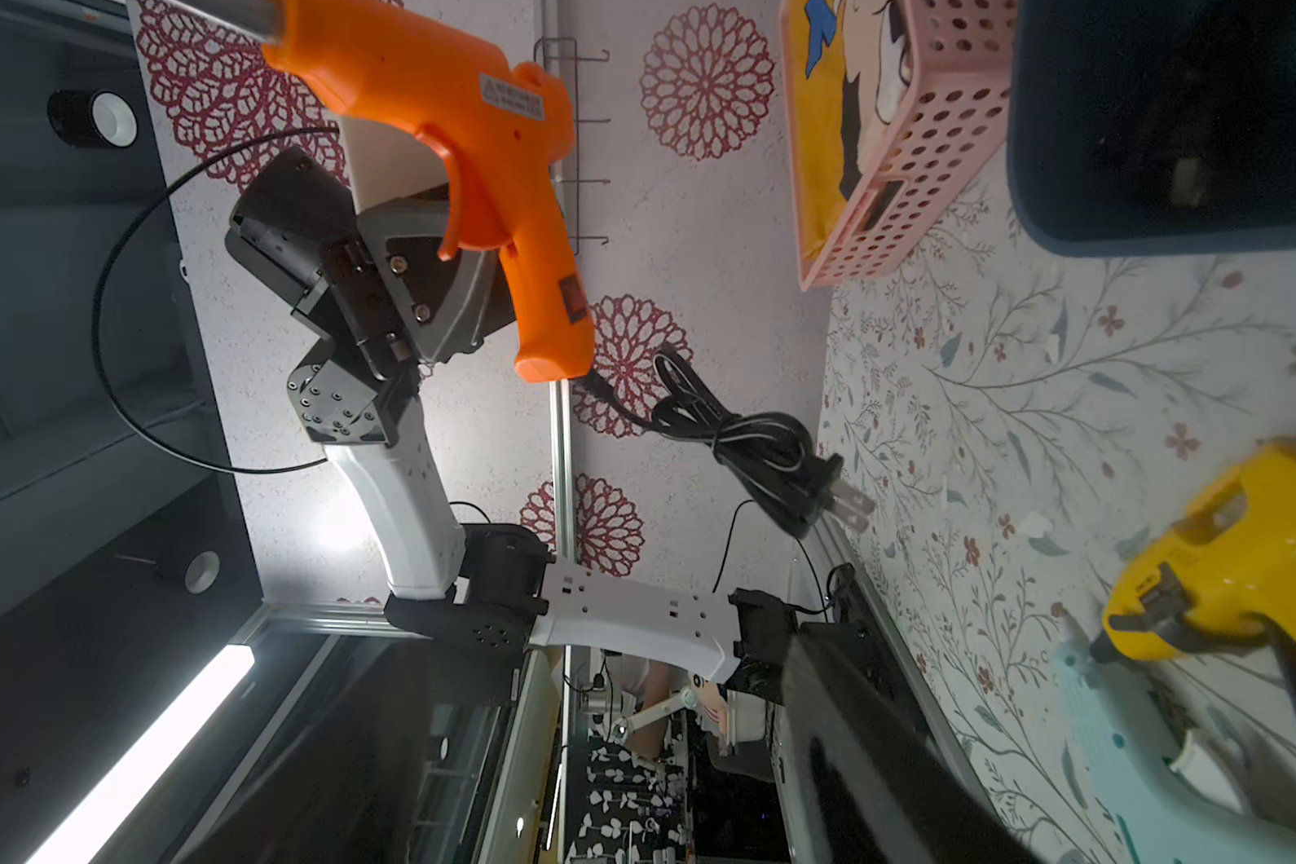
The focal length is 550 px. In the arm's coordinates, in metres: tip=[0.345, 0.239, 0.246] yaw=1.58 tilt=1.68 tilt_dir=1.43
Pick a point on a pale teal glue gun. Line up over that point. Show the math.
Pale teal glue gun: at (1170, 791)
Where the gripper would land: (609, 676)
Gap right in the image ≈ 0.106 m
Gap up in the image ≈ 0.136 m, ignoring height (the point only appears below the landing spot because of the viewpoint)
Image right, in the arm's axes = (cos(yaw), sin(yaw)) = (cos(1.58), sin(1.58)) = (-0.009, 1.000)
Image up, in the arm's axes = (-sin(yaw), cos(yaw)) = (-1.000, -0.009)
Move = gap right * image right + gap up * image up = 0.106 * (-0.009, 1.000) + 0.136 * (-1.000, -0.009) = (-0.137, 0.105) m
Target = tip + move = (0.345, 0.239) + (-0.137, 0.105) = (0.208, 0.344) m
Length of the move = sqrt((-0.137)^2 + 0.105^2) = 0.173 m
Lined up before the move (within 0.02 m)? 0.173 >= 0.02, so no
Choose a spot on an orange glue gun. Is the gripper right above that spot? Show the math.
Orange glue gun: at (387, 67)
Where the gripper would land: (609, 676)
Gap right in the image ≈ 0.096 m, ignoring height (the point only appears left of the landing spot because of the viewpoint)
Gap up in the image ≈ -0.106 m, ignoring height (the point only appears above the landing spot because of the viewpoint)
Image right, in the arm's axes = (cos(yaw), sin(yaw)) = (cos(1.58), sin(1.58)) = (-0.009, 1.000)
Image up, in the arm's axes = (-sin(yaw), cos(yaw)) = (-1.000, -0.009)
Move = gap right * image right + gap up * image up = 0.096 * (-0.009, 1.000) + (-0.106) * (-1.000, -0.009) = (0.105, 0.097) m
Target = tip + move = (0.345, 0.239) + (0.105, 0.097) = (0.450, 0.336) m
Length of the move = sqrt(0.105^2 + 0.097^2) = 0.143 m
Lined up (within 0.02 m)? 0.143 >= 0.02, so no
